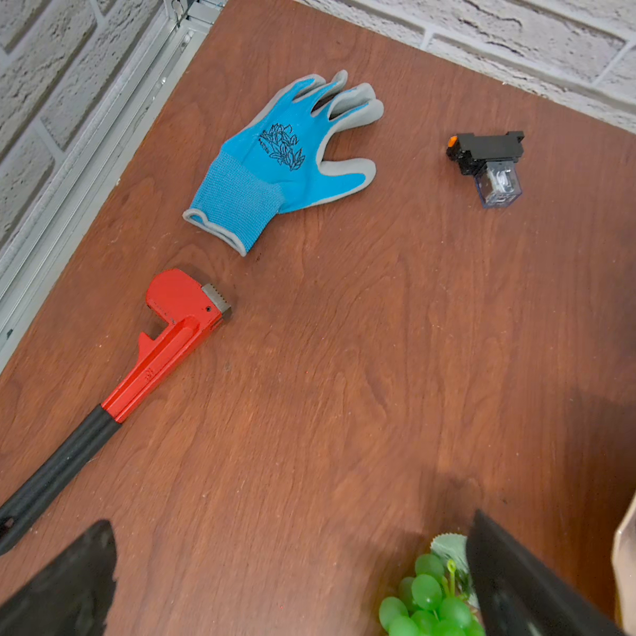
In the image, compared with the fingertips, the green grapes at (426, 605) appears lower.
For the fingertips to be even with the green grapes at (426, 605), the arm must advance 6 centimetres.
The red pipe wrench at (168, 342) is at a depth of 27 centimetres.
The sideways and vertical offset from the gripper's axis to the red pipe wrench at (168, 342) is 10 centimetres left and 5 centimetres down.
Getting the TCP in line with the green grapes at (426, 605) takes 8 centimetres right and 16 centimetres down.
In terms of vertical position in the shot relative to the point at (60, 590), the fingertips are further up.
